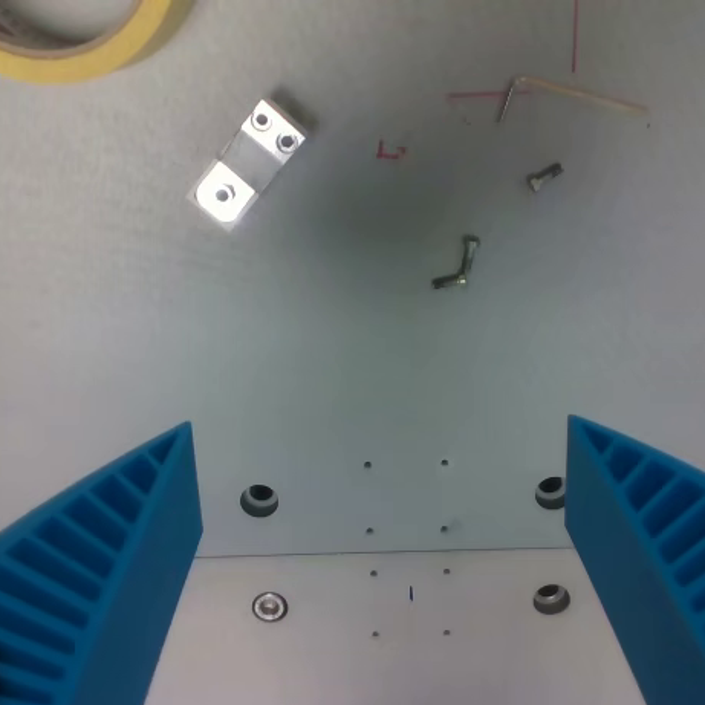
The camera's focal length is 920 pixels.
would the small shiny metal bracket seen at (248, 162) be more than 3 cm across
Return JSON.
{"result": false}

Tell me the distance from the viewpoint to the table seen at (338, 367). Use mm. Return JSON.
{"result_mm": 322}

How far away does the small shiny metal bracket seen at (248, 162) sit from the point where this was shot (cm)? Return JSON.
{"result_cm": 28.4}

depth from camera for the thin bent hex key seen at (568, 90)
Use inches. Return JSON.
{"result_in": 11.2}

